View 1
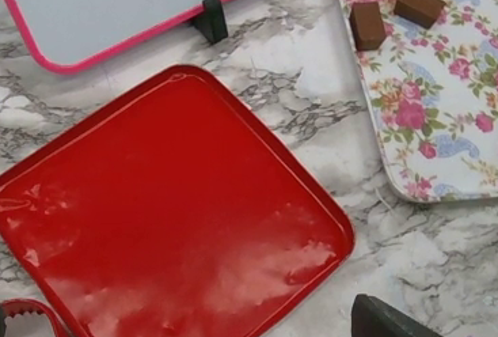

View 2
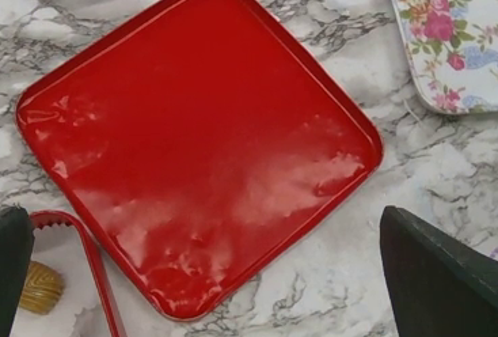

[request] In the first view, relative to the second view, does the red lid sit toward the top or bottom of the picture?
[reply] bottom
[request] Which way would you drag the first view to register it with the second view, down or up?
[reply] up
